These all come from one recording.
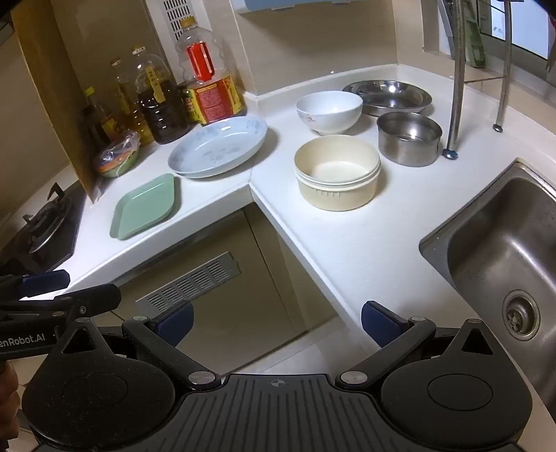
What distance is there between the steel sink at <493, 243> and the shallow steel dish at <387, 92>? 16.6 inches.
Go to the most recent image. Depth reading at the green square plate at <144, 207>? 17.3 inches.
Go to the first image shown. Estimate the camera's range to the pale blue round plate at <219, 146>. 19.9 inches.
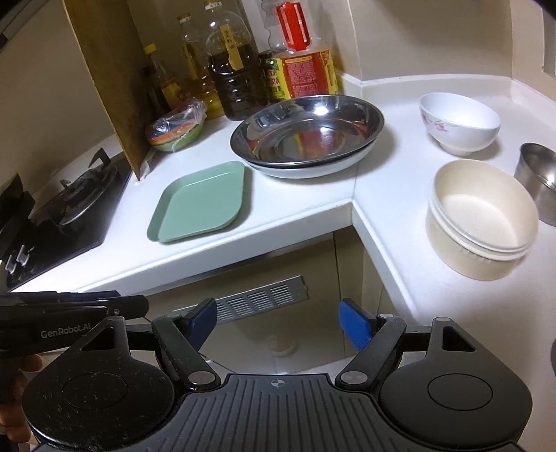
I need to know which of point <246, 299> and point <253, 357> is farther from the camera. Point <253, 357>.
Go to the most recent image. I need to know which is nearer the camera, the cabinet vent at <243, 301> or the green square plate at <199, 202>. The green square plate.
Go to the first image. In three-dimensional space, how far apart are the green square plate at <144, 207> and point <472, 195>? 21.8 inches.
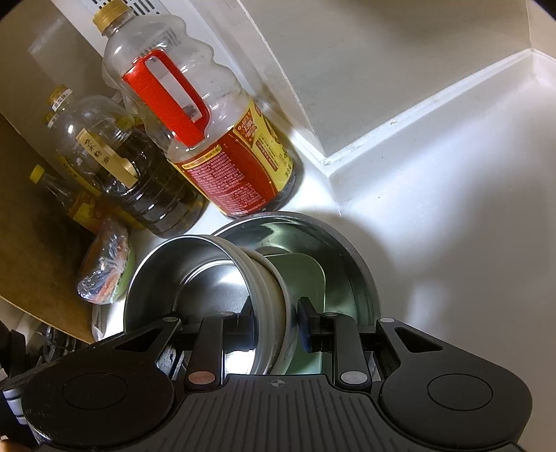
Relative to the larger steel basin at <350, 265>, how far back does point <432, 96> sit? 1.5 inches.
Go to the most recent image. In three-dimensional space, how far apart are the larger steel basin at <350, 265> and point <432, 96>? 8.4 inches.
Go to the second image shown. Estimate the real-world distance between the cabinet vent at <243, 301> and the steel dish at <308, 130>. 11.6 inches.
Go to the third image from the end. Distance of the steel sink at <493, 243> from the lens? 15.1 inches.
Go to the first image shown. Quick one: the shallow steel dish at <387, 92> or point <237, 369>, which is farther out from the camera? Point <237, 369>.
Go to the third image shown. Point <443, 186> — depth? 8.8 inches.
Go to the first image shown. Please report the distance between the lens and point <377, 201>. 12.9 inches.
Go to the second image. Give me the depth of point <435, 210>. 7.5 inches.
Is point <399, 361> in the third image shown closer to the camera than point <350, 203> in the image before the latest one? Yes.
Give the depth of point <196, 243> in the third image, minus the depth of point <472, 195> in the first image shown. -5.7 inches.
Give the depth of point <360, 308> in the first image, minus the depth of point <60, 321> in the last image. -2.4 inches.
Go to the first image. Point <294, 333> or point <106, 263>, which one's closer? Point <106, 263>.
